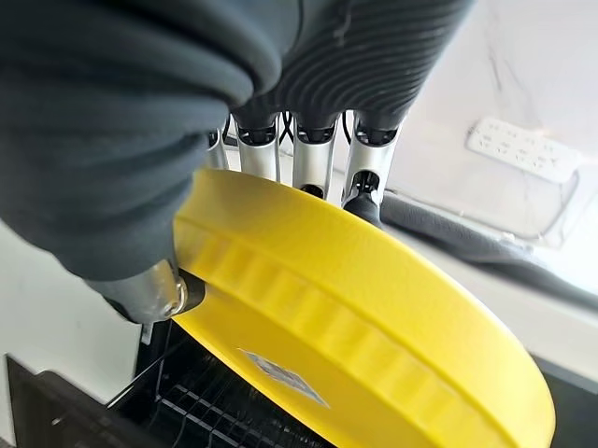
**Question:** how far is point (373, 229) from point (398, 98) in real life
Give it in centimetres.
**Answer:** 3.7 cm

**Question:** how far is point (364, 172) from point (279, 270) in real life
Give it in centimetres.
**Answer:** 6.6 cm

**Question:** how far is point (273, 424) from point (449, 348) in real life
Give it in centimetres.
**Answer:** 42.6 cm

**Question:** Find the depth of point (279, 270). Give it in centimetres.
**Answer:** 8.0 cm

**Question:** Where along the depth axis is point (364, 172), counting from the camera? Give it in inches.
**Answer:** 4.8 in

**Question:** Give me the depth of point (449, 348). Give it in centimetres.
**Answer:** 7.5 cm

